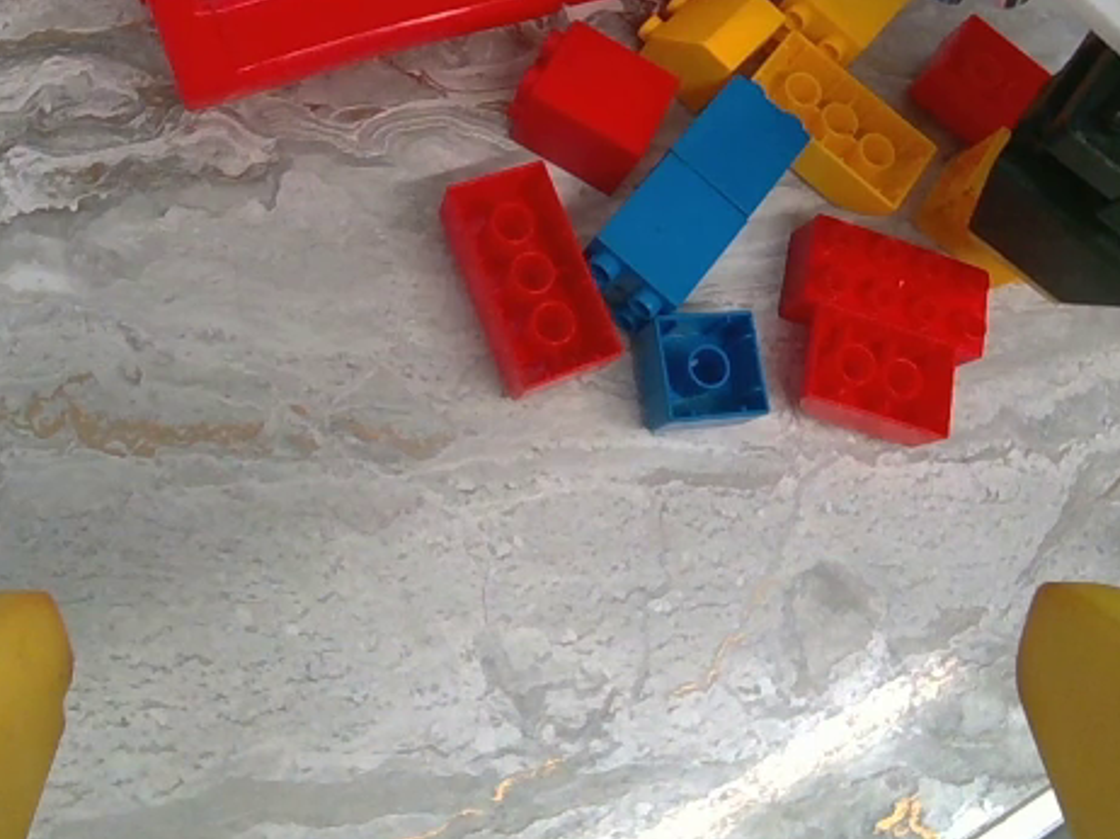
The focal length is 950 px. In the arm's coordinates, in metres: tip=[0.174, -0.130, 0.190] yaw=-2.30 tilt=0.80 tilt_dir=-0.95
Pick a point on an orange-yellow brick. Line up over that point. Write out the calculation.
Orange-yellow brick: pixel (866, 161)
Going straight down, the gripper lands at: (397, 625)
Error right in the picture: about 0.145 m
Error up in the picture: about 0.144 m
Picture right, in the arm's axes = (cos(yaw), sin(yaw)) = (cos(-2.30), sin(-2.30)) = (-0.666, -0.746)
Picture up, in the arm's axes = (-sin(yaw), cos(yaw)) = (0.746, -0.666)
Move = error right * picture right + error up * picture up = 0.145 * (-0.666, -0.746) + 0.144 * (0.746, -0.666) = (0.011, -0.204) m
Target = tip + move = (0.174, -0.130) + (0.011, -0.204) = (0.185, -0.334) m
Length of the move = sqrt(0.011^2 + (-0.204)^2) = 0.204 m
Lined up already (within 0.02 m)? 0.204 >= 0.02, so no
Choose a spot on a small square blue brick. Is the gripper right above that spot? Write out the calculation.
Small square blue brick: pixel (743, 144)
Going straight down, the gripper lands at: (397, 625)
Error right in the picture: about 0.098 m
Error up in the picture: about 0.141 m
Picture right, in the arm's axes = (cos(yaw), sin(yaw)) = (cos(-2.30), sin(-2.30)) = (-0.666, -0.746)
Picture up, in the arm's axes = (-sin(yaw), cos(yaw)) = (0.746, -0.666)
Move = error right * picture right + error up * picture up = 0.098 * (-0.666, -0.746) + 0.141 * (0.746, -0.666) = (0.040, -0.167) m
Target = tip + move = (0.174, -0.130) + (0.040, -0.167) = (0.214, -0.297) m
Length of the move = sqrt(0.040^2 + (-0.167)^2) = 0.172 m
Lined up (within 0.02 m)? 0.172 >= 0.02, so no
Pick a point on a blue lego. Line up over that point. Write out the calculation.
Blue lego: pixel (699, 357)
Going straight down, the gripper lands at: (397, 625)
Error right in the picture: about 0.085 m
Error up in the picture: about 0.076 m
Picture right, in the arm's axes = (cos(yaw), sin(yaw)) = (cos(-2.30), sin(-2.30)) = (-0.666, -0.746)
Picture up, in the arm's axes = (-sin(yaw), cos(yaw)) = (0.746, -0.666)
Move = error right * picture right + error up * picture up = 0.085 * (-0.666, -0.746) + 0.076 * (0.746, -0.666) = (0.000, -0.114) m
Target = tip + move = (0.174, -0.130) + (0.000, -0.114) = (0.174, -0.244) m
Length of the move = sqrt(0.000^2 + (-0.114)^2) = 0.114 m
Lined up already (within 0.02 m)? 0.114 >= 0.02, so no
